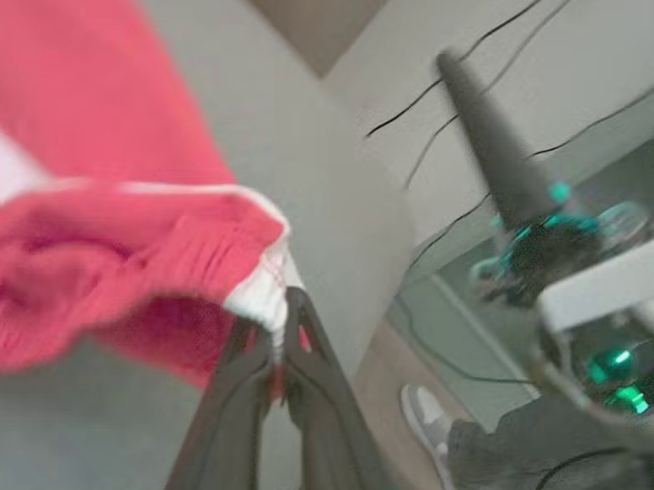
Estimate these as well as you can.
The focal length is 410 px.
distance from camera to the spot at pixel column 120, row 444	17 cm.
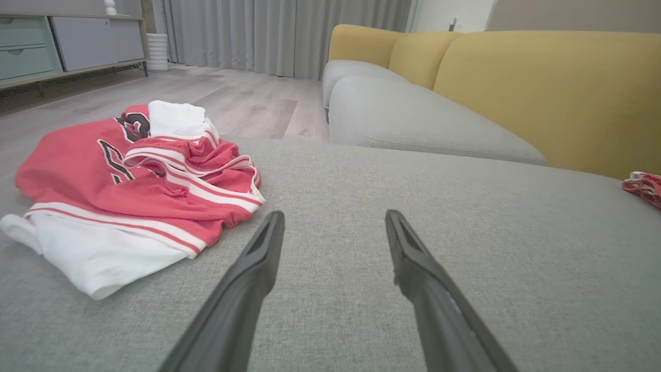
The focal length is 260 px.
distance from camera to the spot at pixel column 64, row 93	175 cm.
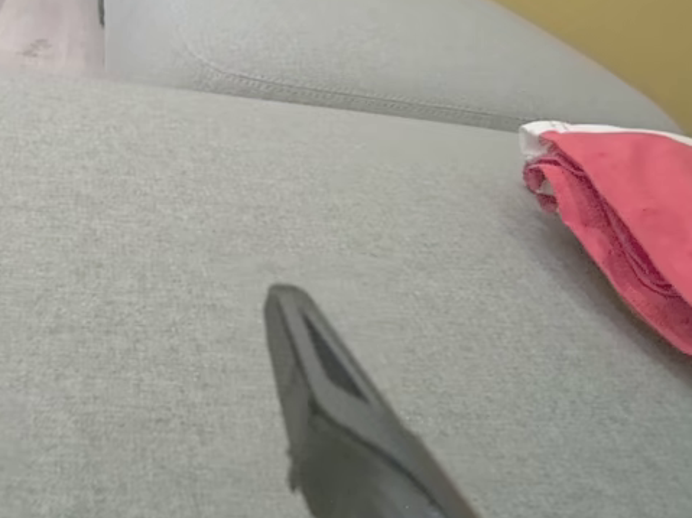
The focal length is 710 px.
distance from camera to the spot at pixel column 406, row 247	32 cm.
